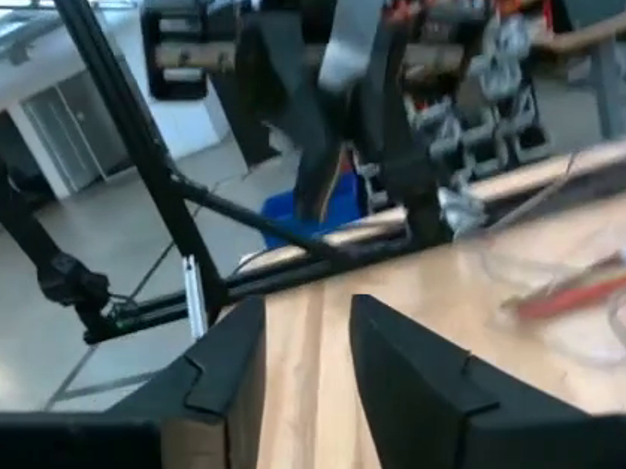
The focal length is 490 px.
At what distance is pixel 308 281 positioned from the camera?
0.778m

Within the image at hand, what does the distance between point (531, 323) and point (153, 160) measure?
1.773 feet

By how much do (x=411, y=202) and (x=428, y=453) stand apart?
0.665 metres

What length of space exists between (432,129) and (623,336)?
1.954m

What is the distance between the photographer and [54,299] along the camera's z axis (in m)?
0.791

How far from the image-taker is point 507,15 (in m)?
2.061

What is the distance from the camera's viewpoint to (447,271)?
0.672 meters

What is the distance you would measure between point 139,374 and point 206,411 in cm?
252.7

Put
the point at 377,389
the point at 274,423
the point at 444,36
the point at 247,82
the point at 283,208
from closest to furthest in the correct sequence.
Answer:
the point at 377,389
the point at 247,82
the point at 444,36
the point at 274,423
the point at 283,208

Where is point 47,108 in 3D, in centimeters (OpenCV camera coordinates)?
(-292.3, -139.1, 493.9)

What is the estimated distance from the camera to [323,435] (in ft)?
1.591

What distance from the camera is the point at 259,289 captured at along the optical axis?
790 millimetres

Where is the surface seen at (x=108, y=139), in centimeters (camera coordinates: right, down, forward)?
(-233.4, -108.3, 521.8)

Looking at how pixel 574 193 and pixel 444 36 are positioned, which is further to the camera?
pixel 574 193

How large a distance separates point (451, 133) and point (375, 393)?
92.00 inches

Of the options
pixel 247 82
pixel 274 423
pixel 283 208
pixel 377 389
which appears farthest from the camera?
pixel 283 208

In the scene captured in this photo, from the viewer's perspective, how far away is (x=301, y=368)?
590 millimetres

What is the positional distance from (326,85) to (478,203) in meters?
0.586

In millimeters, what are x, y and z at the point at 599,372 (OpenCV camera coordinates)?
(249, 121, 447)

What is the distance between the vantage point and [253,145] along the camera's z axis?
4.744m

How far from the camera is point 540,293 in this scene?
21.32 inches

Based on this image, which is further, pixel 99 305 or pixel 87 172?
pixel 87 172

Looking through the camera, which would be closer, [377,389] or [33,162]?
[377,389]
